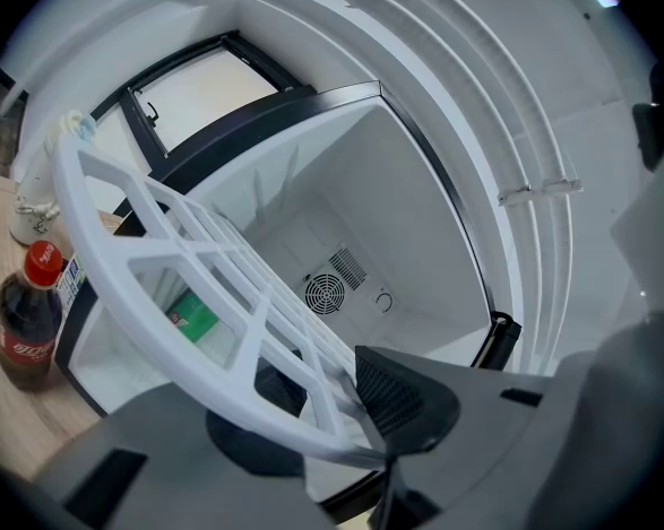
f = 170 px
the point at (450, 344) vs the point at (315, 107), which is further away
(A) the point at (450, 344)
(B) the point at (315, 107)
(A)
Is the point at (411, 295) nearer to the point the photo was taken from than the point at (377, 131)?
(A) Yes
(B) No
(B)
Checking: how far is the point at (370, 367) from my camera right now?
(A) 15.0 cm
(B) 8.0 cm
(B)
the point at (311, 269) further than 77 cm from cam
(A) No
(B) Yes
(A)
